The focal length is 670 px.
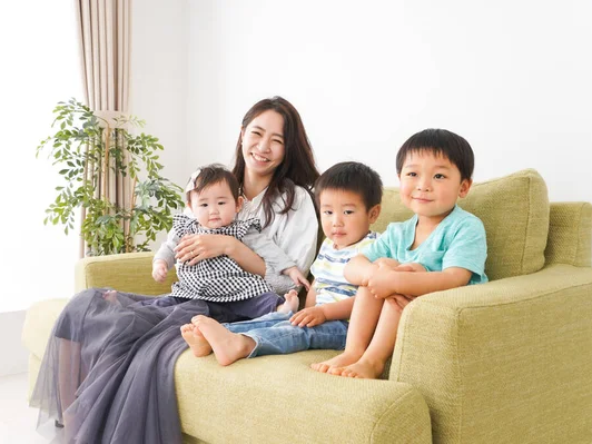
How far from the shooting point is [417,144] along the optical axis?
184 centimetres

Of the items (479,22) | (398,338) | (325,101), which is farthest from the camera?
(325,101)

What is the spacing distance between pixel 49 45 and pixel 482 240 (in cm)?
288

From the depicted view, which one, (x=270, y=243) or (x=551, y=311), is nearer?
(x=551, y=311)

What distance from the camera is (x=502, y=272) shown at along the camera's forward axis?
1.94 metres

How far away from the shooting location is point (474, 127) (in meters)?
2.63

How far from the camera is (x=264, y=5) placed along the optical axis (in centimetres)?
366

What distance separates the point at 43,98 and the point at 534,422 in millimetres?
3092

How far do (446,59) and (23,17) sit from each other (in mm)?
2315

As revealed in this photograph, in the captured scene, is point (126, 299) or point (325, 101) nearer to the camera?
point (126, 299)

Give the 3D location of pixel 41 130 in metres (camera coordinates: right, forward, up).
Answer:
(-1.40, 3.66, 0.50)

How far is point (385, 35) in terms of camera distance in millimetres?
2958

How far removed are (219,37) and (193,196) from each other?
198cm

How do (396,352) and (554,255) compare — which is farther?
(554,255)

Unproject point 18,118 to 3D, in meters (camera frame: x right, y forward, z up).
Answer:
(-1.50, 3.59, 0.56)

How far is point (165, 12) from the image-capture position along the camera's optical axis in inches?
164

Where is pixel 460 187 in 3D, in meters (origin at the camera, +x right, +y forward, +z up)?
(0.45, 1.86, 0.10)

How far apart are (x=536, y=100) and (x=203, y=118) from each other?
90.3 inches

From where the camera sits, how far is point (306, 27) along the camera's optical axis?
3.38 m

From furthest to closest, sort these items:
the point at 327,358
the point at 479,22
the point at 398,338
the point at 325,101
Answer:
the point at 325,101
the point at 479,22
the point at 327,358
the point at 398,338

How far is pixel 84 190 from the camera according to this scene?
332 centimetres

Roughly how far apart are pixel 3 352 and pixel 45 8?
1871 millimetres

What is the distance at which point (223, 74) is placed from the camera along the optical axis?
400 centimetres
